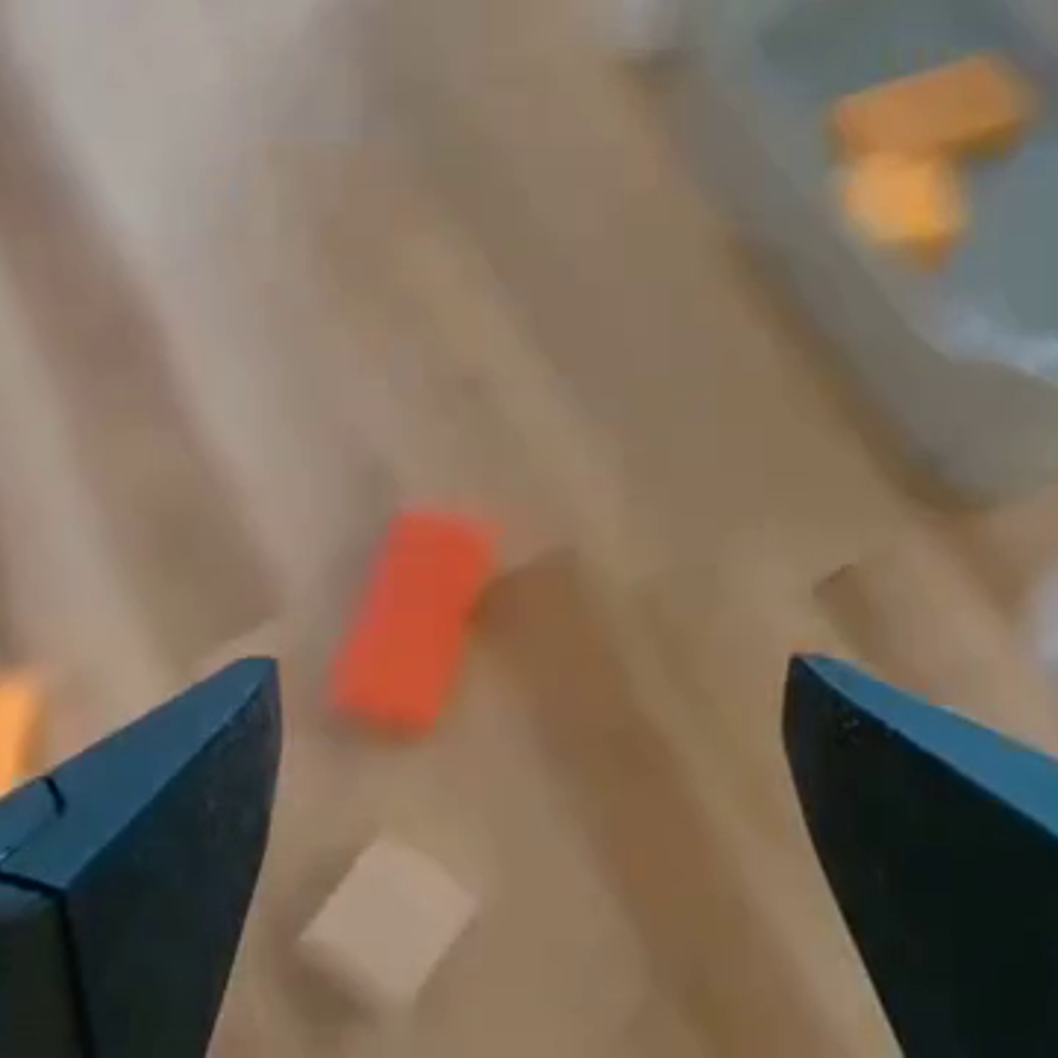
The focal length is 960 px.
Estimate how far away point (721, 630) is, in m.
0.278
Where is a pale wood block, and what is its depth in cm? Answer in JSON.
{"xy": [392, 921], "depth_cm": 25.1}
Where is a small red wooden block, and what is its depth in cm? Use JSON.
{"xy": [398, 662], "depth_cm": 25.8}
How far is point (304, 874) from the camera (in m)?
0.255
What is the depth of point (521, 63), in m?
0.356
